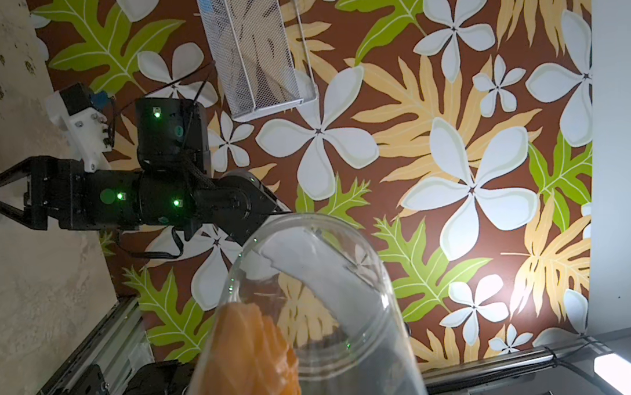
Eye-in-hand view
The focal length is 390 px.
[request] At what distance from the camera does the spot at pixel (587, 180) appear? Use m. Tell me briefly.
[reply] Roughly 0.799 meters.
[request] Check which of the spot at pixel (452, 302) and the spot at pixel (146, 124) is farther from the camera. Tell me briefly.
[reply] It would be the spot at pixel (452, 302).
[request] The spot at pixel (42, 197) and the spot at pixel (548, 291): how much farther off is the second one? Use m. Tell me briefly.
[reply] 0.460 meters farther.
